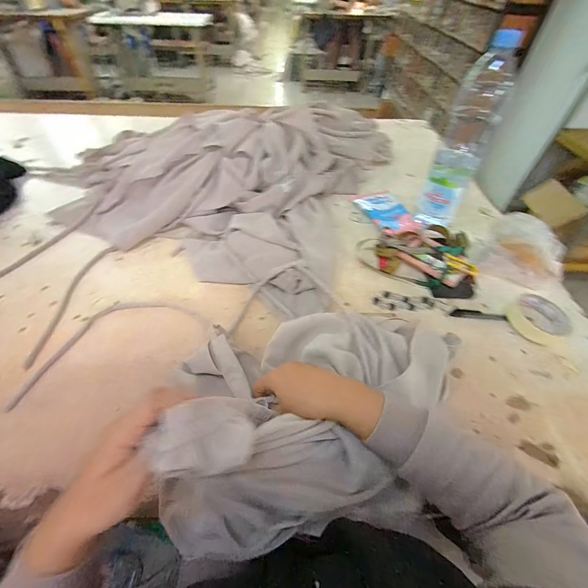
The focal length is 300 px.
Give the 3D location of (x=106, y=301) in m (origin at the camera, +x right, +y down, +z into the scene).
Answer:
(-0.330, 0.013, 0.519)

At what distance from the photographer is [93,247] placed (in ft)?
1.942

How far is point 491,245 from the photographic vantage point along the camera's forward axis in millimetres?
568

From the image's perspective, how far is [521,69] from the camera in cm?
165.1

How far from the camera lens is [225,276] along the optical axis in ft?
1.790

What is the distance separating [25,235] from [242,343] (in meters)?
0.558

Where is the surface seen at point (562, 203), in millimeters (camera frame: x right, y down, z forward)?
(1279, -431, 1408)

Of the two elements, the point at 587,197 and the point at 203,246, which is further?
the point at 587,197

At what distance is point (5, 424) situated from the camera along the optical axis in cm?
38.8

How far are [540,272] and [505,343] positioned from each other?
0.577 feet

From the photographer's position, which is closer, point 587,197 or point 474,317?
point 474,317

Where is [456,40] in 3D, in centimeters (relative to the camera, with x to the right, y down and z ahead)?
(114.8, -179.9, 209.1)

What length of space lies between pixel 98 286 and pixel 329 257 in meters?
0.435

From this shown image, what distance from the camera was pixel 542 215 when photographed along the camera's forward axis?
4.846 ft

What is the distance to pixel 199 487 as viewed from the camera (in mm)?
331

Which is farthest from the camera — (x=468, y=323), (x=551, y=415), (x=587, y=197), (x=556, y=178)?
(x=556, y=178)

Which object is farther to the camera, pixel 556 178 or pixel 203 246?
pixel 556 178

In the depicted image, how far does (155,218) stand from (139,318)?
0.837 feet

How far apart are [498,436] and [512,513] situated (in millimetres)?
151

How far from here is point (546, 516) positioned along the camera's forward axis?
0.242 m

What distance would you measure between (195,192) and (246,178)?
11.6 centimetres

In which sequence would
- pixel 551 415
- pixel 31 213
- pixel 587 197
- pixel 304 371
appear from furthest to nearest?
pixel 587 197
pixel 31 213
pixel 551 415
pixel 304 371

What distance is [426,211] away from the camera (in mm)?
651
